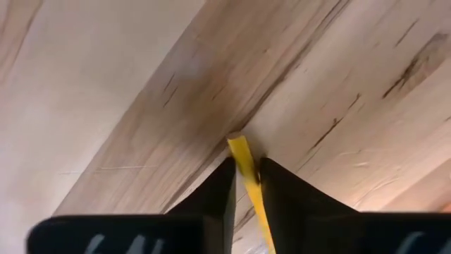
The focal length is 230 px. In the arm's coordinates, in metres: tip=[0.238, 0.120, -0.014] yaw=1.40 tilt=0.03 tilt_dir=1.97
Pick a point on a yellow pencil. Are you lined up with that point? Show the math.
Yellow pencil: pixel (243, 159)
Spot straight below the gripper: (251, 165)
Gap right in the image ≈ -0.005 m
Gap up in the image ≈ 0.006 m
Image right, in the arm's axes = (cos(yaw), sin(yaw)) = (cos(1.40), sin(1.40)) = (0.170, 0.985)
Image up, in the arm's axes = (-sin(yaw), cos(yaw)) = (-0.985, 0.170)
Move = gap right * image right + gap up * image up = -0.005 * (0.170, 0.985) + 0.006 * (-0.985, 0.170) = (-0.007, -0.004) m
New position = tip + move = (0.238, 0.120) + (-0.007, -0.004) = (0.231, 0.116) m
Length of the move = sqrt((-0.007)^2 + (-0.004)^2) = 0.008 m
Lined up (within 0.02 m)? 0.008 < 0.02, so yes
